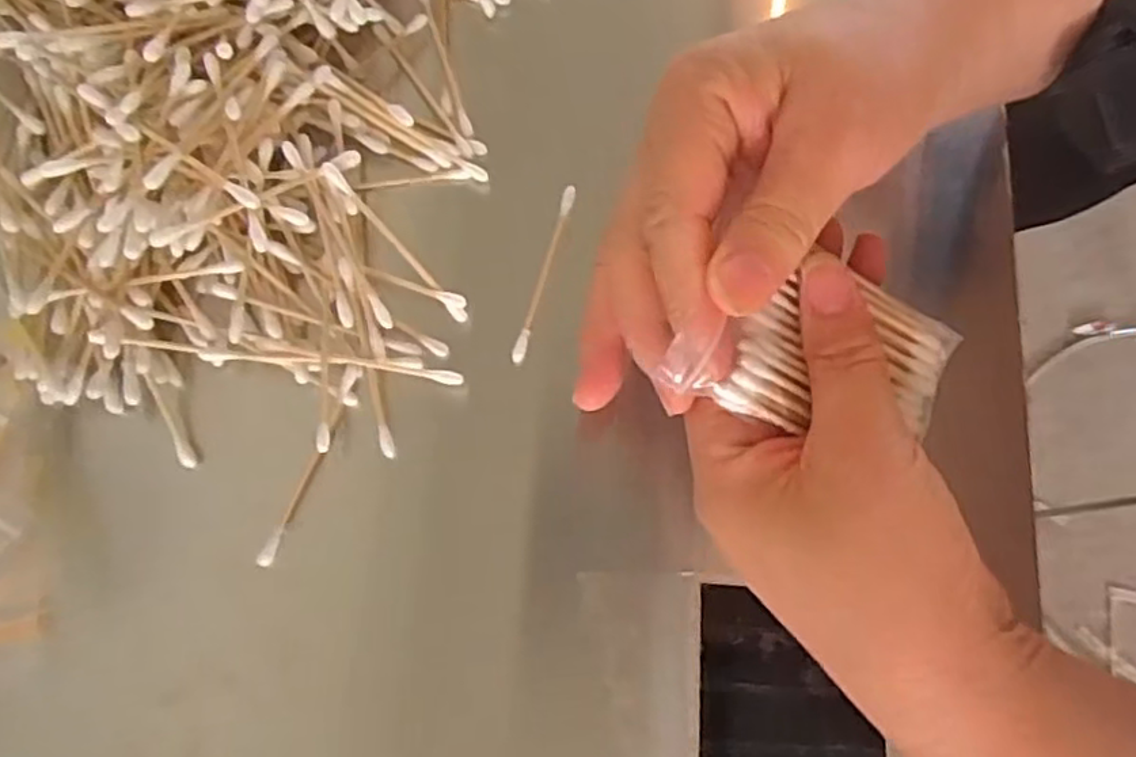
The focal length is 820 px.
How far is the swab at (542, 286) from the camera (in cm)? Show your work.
Endpoints: (573, 185), (514, 366)
Actual size ≈ 7.1 cm
Size in pixels = √((573 - 514)² + (366 - 185)²) = 190 px
Depth = focal length · actual size / size in pixels = 820 · 7.1 / 190 = 30.6 cm
